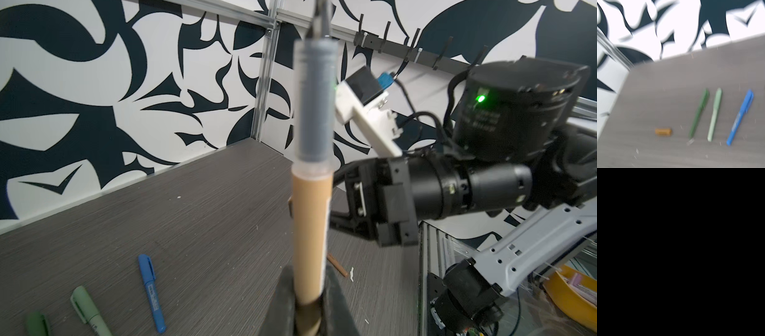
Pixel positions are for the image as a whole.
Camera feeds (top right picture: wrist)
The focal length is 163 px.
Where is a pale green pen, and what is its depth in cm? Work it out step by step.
Position in the image: (714, 114)
Endpoints: (709, 141), (720, 88)
Size in pixels = √((720 - 709)² + (141 - 88)²) = 54 px
True size ≈ 14.2 cm
Distance from the camera = focal length · true size / size in pixels = 163 · 14.2 / 54 = 42.9 cm
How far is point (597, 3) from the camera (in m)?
0.598
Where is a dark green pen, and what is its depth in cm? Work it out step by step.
Position in the image: (699, 112)
Endpoints: (690, 139), (708, 90)
Size in pixels = √((708 - 690)² + (139 - 90)²) = 52 px
True size ≈ 14.2 cm
Distance from the camera = focal length · true size / size in pixels = 163 · 14.2 / 52 = 44.5 cm
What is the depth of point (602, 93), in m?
0.741
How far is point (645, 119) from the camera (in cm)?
56.3
